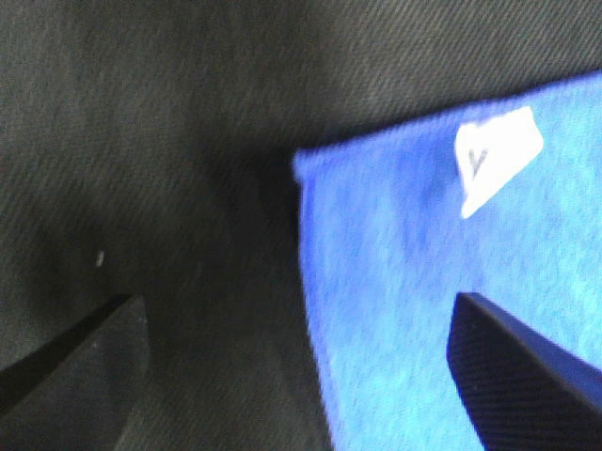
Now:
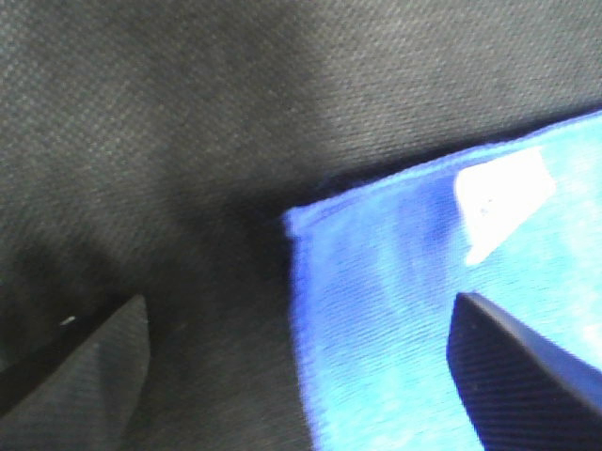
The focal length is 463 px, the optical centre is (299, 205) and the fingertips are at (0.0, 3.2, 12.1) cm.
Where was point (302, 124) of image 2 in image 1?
[312, 82]
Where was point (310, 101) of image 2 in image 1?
[320, 59]
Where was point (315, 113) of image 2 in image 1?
[324, 71]
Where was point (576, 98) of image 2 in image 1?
[570, 62]
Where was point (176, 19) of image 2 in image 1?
out of view
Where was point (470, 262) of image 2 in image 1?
[464, 217]
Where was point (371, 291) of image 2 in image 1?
[370, 240]
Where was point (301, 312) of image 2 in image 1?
[307, 257]
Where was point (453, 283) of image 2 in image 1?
[447, 235]
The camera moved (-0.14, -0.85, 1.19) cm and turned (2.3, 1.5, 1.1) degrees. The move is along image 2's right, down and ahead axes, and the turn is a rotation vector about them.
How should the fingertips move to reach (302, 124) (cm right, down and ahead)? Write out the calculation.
Match in image 1: (312, 82)
Lens distortion: small
Corrected for the turn = (312, 82) rotated by (-2.3, -1.5, -1.1) degrees = (298, 102)
Parallax in y = 102 - 124 = -22 px
Pixels from centre = 102 - 205 = -103 px
Depth = (focal length * move down - pixels from centre * move ahead) / parallax = (463 * (-0.85) - (-103) * 1.19) / (-22) = (-393.55 - (-122.57)) / (-22) = -270.98 / (-22) = 12.3 cm
Right of the camera = (x - centre x) * depth / focal length = (302 - 299) * 12.3 / 463 = 0.1 cm
Down from the camera = (y - centre y) * depth / focal length = (124 - 205) * 12.3 / 463 = -2.2 cm
From the fingertips = (right, down, depth) - fingertips = (0.1, -2.2, 12.3) - (0.0, 3.2, 12.1) = (0.1, -5.4, 0.2) cm
If I closed now, would that point be between the fingertips? no
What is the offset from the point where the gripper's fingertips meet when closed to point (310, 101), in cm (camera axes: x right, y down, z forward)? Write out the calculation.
Match in image 1: (320, 59)
Lens distortion: small
Corrected for the turn = (320, 59) rotated by (-2.3, -1.5, -1.1) degrees = (305, 79)
Parallax in y = 79 - 101 = -22 px
Pixels from centre = 79 - 205 = -126 px
Depth = (focal length * move down - pixels from centre * move ahead) / parallax = (463 * (-0.85) - (-126) * 1.19) / (-22) = (-393.55 - (-149.94)) / (-22) = -243.61 / (-22) = 11.1 cm
Right of the camera = (x - centre x) * depth / focal length = (310 - 299) * 11.1 / 463 = 0.3 cm
Down from the camera = (y - centre y) * depth / focal length = (101 - 205) * 11.1 / 463 = -2.5 cm
From the fingertips = (right, down, depth) - fingertips = (0.3, -2.5, 11.1) - (0.0, 3.2, 12.1) = (0.3, -5.7, -1.0) cm
If I closed now, would that point be between the fingertips? no
